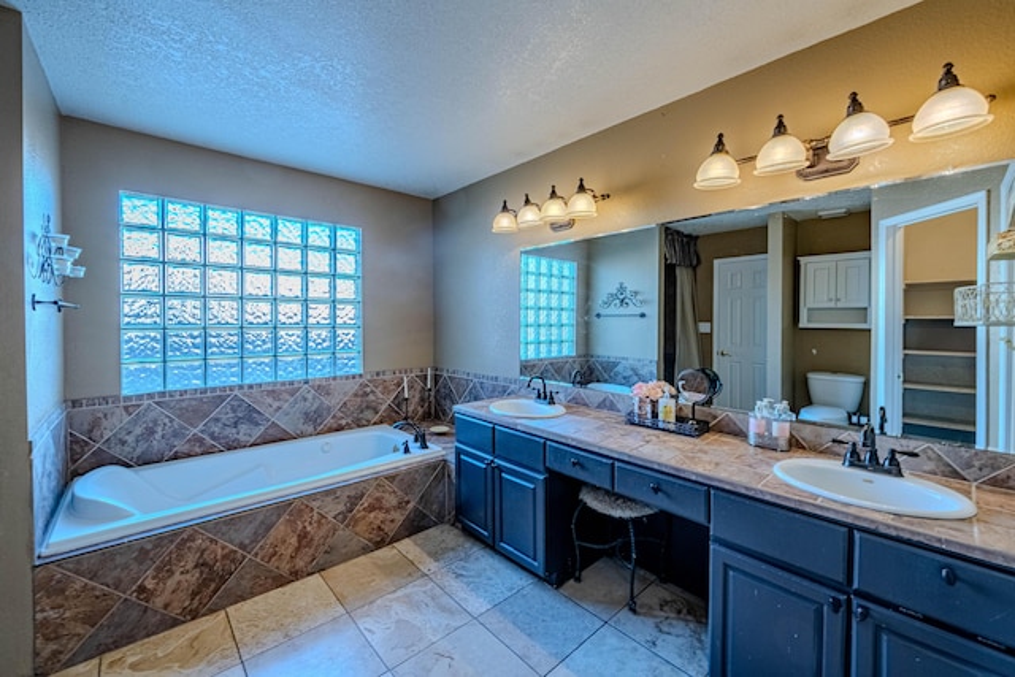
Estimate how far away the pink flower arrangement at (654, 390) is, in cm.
226.4
